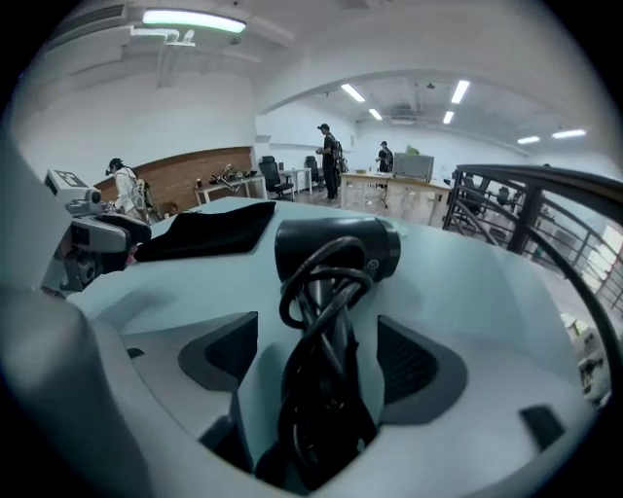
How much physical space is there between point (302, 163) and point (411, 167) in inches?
147.53

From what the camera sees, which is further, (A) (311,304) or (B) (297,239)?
(B) (297,239)

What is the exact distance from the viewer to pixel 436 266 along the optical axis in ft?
0.587

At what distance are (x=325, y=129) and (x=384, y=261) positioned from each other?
3784 mm

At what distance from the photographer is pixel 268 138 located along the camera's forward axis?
2951 millimetres

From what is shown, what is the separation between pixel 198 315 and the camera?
13.1 centimetres

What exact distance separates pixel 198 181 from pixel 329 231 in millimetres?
3202

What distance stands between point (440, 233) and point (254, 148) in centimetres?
372.0

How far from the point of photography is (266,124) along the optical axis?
2816 millimetres

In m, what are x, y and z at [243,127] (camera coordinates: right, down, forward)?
(-1.467, -2.496, 2.451)

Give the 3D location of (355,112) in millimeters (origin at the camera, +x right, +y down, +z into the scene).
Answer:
(1717, -5372, 4590)

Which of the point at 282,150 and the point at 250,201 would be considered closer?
the point at 250,201

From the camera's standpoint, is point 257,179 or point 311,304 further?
point 257,179

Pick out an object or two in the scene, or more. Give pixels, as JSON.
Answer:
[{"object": "coiled cord", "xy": [320, 389]}, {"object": "hair dryer", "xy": [335, 247]}]

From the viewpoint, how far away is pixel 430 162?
1110 mm

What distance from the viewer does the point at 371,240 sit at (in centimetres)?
14.1

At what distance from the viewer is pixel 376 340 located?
0.352 feet

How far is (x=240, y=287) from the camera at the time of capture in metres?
0.171
